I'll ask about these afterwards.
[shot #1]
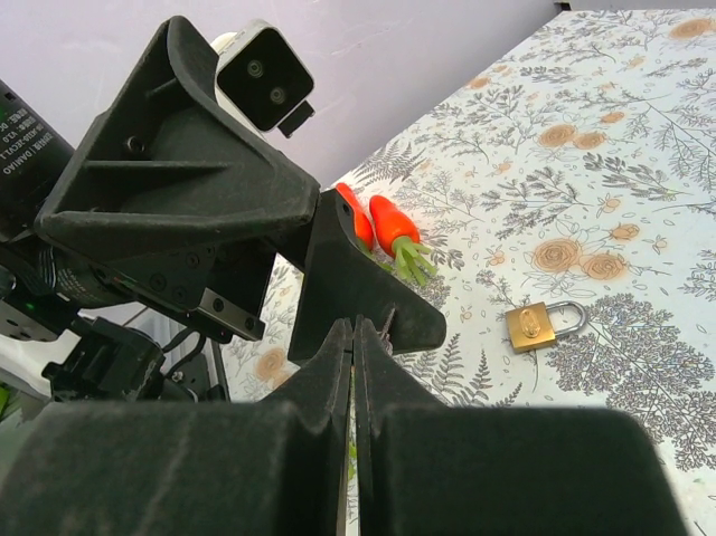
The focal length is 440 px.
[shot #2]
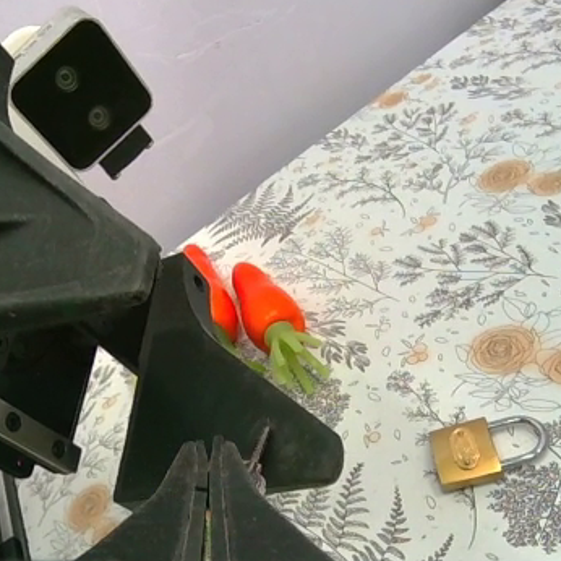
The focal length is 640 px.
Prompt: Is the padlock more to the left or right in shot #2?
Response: right

